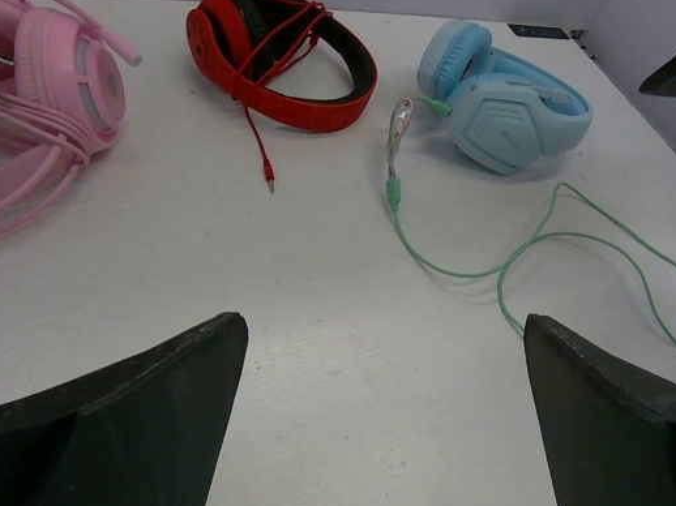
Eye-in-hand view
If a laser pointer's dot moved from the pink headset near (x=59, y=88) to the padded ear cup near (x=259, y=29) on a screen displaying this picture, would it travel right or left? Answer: right
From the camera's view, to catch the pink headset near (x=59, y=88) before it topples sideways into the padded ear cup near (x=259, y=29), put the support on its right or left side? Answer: right
